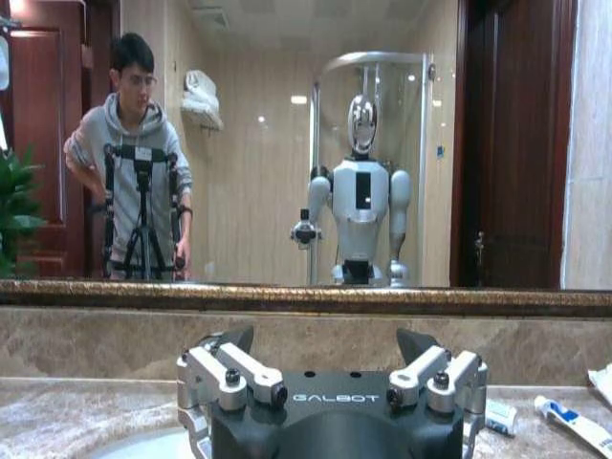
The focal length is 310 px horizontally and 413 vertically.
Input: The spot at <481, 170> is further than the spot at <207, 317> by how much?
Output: The spot at <481, 170> is farther by 0.451 m.
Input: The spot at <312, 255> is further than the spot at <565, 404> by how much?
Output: The spot at <312, 255> is farther by 0.860 m.
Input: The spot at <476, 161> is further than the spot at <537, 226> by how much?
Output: The spot at <476, 161> is farther by 0.213 m.
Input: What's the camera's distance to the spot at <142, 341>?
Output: Roughly 0.350 m.
